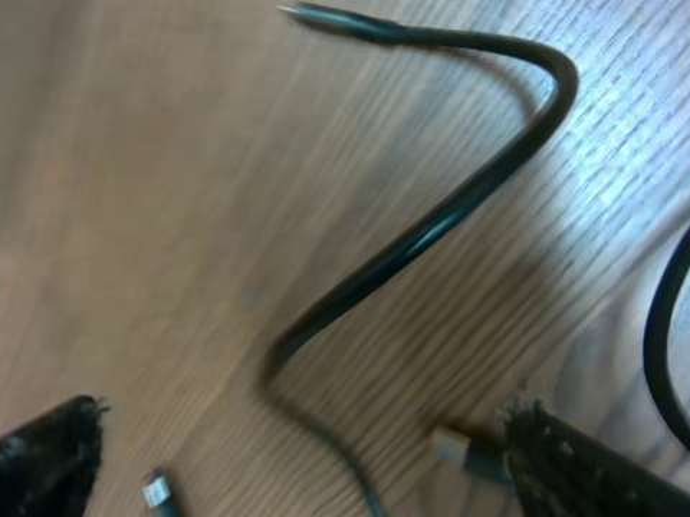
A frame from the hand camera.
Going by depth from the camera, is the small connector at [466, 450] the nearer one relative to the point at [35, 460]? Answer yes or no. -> No
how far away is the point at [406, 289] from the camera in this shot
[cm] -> It's roughly 17.2 centimetres from the lens.
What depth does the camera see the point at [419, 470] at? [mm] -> I'd say 181 millimetres.
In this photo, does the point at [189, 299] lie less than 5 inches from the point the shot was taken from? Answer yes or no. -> No
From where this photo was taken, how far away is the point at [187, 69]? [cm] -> That's 18.8 centimetres.
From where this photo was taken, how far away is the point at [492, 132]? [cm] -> I'd estimate 15.5 centimetres.
